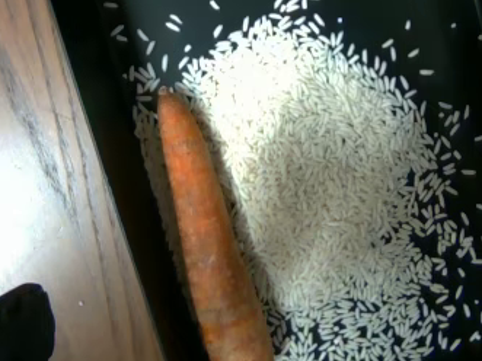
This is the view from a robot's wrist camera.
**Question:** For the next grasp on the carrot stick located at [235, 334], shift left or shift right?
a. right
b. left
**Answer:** b. left

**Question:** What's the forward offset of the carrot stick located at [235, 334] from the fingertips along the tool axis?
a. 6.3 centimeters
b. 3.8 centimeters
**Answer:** a. 6.3 centimeters

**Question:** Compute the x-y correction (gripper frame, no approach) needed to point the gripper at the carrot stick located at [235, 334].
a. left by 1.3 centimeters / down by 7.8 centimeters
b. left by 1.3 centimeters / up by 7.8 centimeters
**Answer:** a. left by 1.3 centimeters / down by 7.8 centimeters

